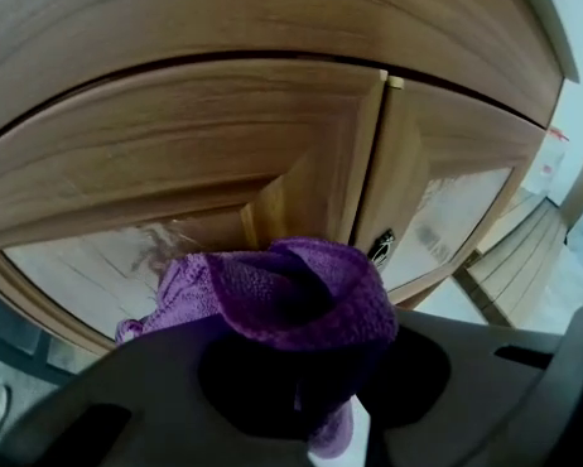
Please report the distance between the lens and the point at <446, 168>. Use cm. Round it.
Maybe 8 centimetres.
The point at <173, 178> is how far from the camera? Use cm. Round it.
Roughly 7 centimetres.
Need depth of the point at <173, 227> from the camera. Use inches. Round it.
Depth: 4 inches.
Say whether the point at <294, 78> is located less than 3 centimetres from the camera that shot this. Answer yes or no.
No.
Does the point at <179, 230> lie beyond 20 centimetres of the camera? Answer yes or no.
No.
